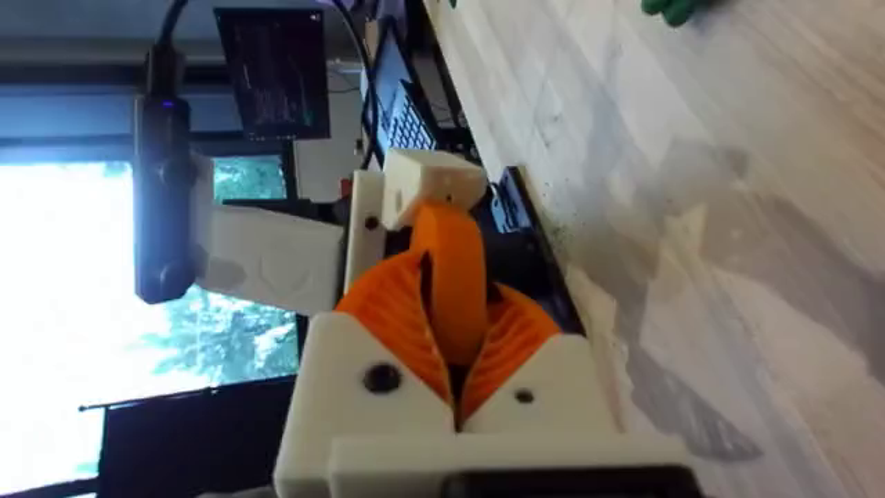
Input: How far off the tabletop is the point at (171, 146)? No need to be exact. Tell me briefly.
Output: The point at (171, 146) is 28 cm above the tabletop.
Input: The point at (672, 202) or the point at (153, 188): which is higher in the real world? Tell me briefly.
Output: Of the point at (672, 202) and the point at (153, 188), the point at (153, 188) is higher.
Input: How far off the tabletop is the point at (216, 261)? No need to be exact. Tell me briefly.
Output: The point at (216, 261) is 26 cm above the tabletop.
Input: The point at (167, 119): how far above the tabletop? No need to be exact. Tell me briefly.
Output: Measured up from the tabletop, the point at (167, 119) is at 28 cm.
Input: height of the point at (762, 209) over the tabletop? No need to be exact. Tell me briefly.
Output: The point at (762, 209) is 0 cm above the tabletop.
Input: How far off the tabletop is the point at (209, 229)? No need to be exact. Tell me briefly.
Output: Relative to the tabletop, the height of the point at (209, 229) is 27 cm.
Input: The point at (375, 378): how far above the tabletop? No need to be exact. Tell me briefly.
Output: The point at (375, 378) is 20 cm above the tabletop.
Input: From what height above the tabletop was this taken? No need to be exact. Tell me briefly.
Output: The lens's height over the tabletop is 21 cm.
